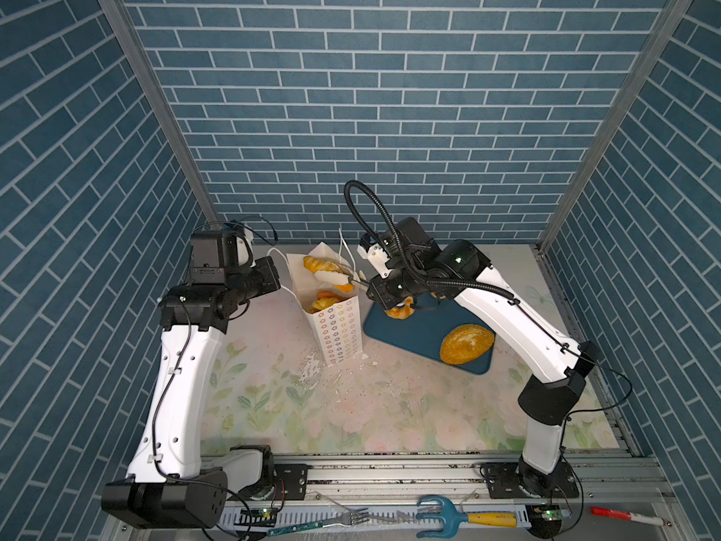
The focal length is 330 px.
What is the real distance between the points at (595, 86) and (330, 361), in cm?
100.5
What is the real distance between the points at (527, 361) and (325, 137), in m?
0.80
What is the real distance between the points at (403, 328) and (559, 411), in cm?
57.2
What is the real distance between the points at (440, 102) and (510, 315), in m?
0.66
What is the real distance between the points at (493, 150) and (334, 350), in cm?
74.1
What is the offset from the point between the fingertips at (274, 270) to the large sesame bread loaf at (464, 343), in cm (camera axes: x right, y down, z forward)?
46.8, 20.1, 19.9
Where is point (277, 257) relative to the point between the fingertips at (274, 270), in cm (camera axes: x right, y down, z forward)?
-0.5, -2.9, 3.7
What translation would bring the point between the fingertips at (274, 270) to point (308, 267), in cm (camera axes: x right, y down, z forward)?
5.6, -0.8, 8.9
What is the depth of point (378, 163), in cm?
102.7
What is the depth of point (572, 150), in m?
1.00
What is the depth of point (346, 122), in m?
0.93
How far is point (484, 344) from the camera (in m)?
0.93
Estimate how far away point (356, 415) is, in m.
0.85
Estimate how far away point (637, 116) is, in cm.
84.5
